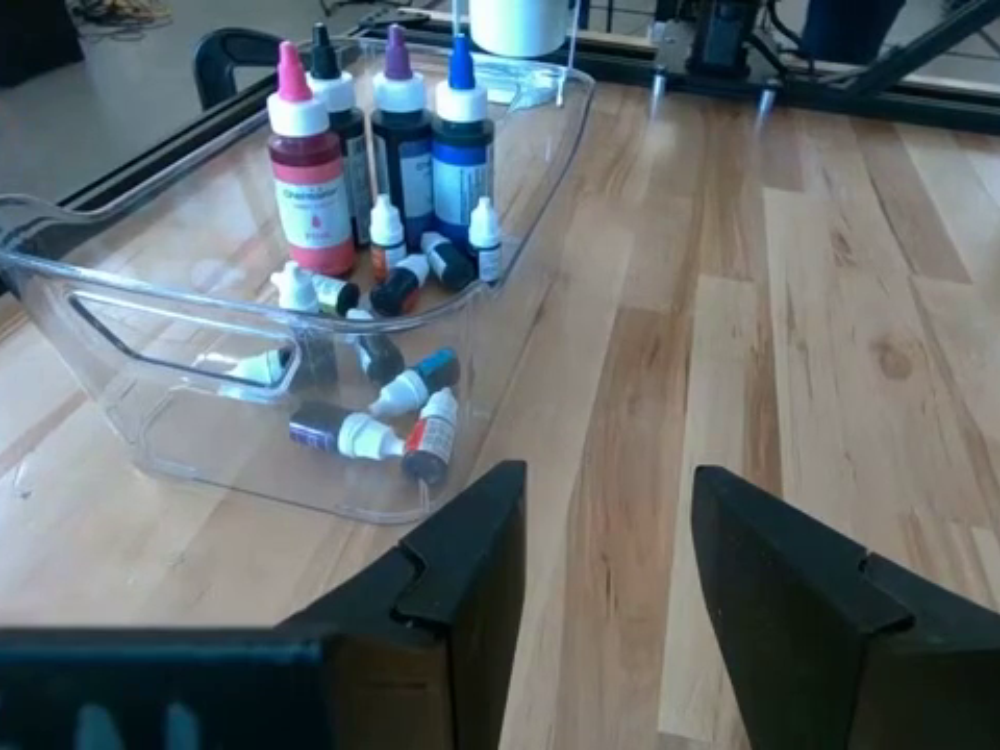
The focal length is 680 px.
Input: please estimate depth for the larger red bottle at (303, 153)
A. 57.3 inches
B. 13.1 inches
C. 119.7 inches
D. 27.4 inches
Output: B
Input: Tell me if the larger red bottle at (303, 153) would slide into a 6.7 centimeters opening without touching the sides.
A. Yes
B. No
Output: A
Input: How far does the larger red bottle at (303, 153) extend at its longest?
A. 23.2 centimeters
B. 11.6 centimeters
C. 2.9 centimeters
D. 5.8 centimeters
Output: B
